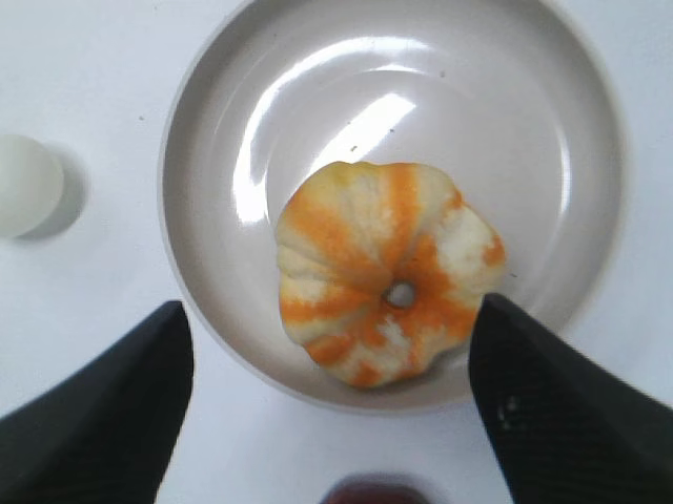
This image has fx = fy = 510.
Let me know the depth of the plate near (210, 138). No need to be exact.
About 28 cm.
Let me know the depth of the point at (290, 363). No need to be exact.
About 26 cm.
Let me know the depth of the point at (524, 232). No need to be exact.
About 26 cm.
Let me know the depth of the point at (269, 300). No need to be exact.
About 27 cm.
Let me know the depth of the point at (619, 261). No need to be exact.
About 25 cm.
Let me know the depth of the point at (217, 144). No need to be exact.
About 28 cm.
